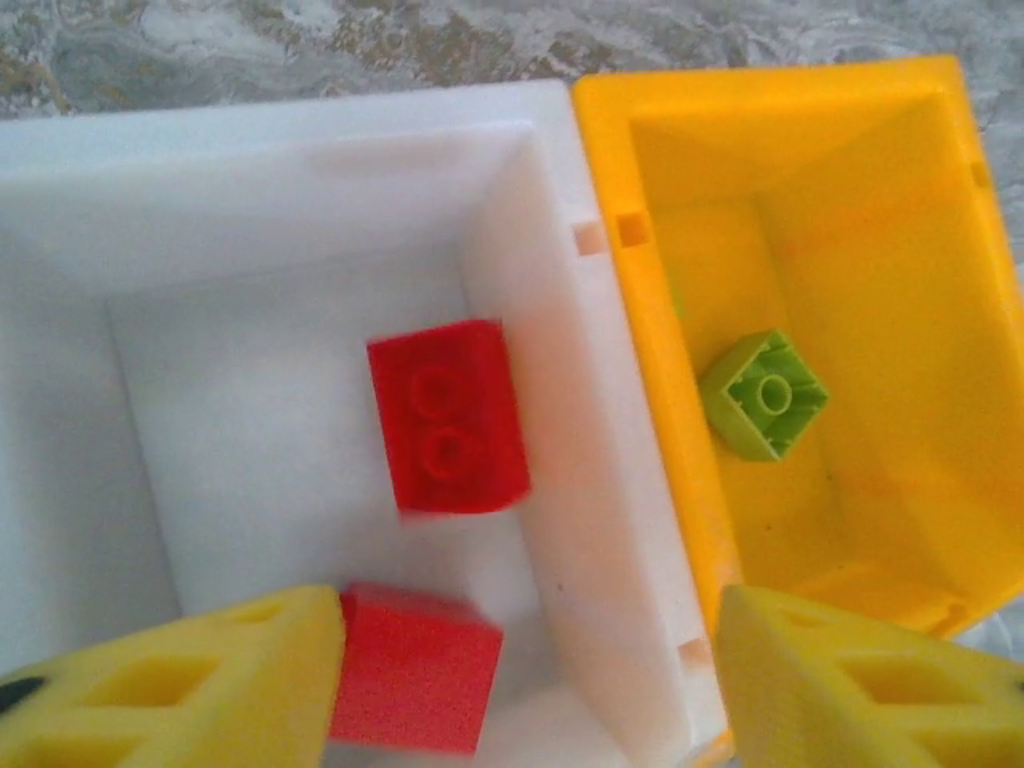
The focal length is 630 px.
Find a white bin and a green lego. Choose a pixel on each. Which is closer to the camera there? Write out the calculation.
White bin: pixel (239, 176), depth ≈ 11.9 cm
Green lego: pixel (765, 392), depth ≈ 21.1 cm
Compare the depths: 11.9 < 21.1
Closer to the camera: white bin
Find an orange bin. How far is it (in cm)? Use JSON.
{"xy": [896, 192], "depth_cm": 18.5}
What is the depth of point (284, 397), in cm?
18.1
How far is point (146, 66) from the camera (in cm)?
17.9
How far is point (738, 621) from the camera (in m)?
0.083
